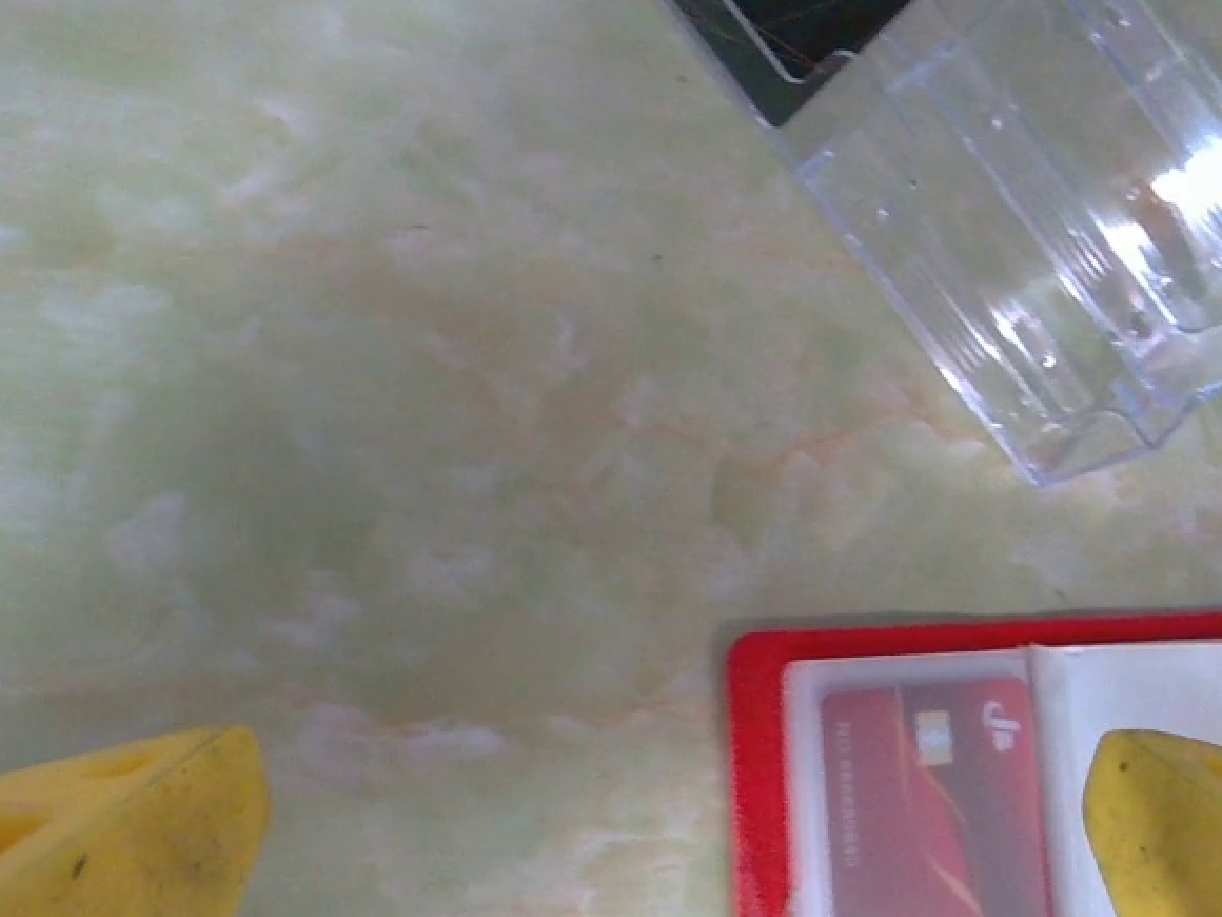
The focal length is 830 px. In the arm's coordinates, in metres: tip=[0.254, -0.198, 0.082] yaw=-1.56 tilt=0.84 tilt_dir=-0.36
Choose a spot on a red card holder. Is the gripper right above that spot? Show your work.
Red card holder: pixel (763, 873)
Where the gripper would land: (539, 700)
Error right in the image ≈ 0.047 m
Error up in the image ≈ -0.033 m
Image right, in the arm's axes = (cos(yaw), sin(yaw)) = (cos(-1.56), sin(-1.56)) = (0.011, -1.000)
Image up, in the arm's axes = (-sin(yaw), cos(yaw)) = (1.000, 0.011)
Move = error right × image right + error up × image up = 0.047 × (0.011, -1.000) + (-0.033) × (1.000, 0.011) = (-0.032, -0.047) m
New position = tip + move = (0.254, -0.198) + (-0.032, -0.047) = (0.222, -0.245) m
Length of the move = √((-0.032)² + (-0.047)²) = 0.057 m
Lined up (within 0.02 m)? 0.057 ≥ 0.02, so no
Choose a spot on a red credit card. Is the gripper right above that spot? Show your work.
Red credit card: pixel (932, 766)
Where the gripper would land: (539, 700)
Error right in the image ≈ 0.084 m
Error up in the image ≈ -0.013 m
Image right, in the arm's axes = (cos(yaw), sin(yaw)) = (cos(-1.56), sin(-1.56)) = (0.011, -1.000)
Image up, in the arm's axes = (-sin(yaw), cos(yaw)) = (1.000, 0.011)
Move = error right × image right + error up × image up = 0.084 × (0.011, -1.000) + (-0.013) × (1.000, 0.011) = (-0.012, -0.084) m
New position = tip + move = (0.254, -0.198) + (-0.012, -0.084) = (0.242, -0.282) m
Length of the move = √((-0.012)² + (-0.084)²) = 0.085 m
Lined up (within 0.02 m)? 0.085 ≥ 0.02, so no
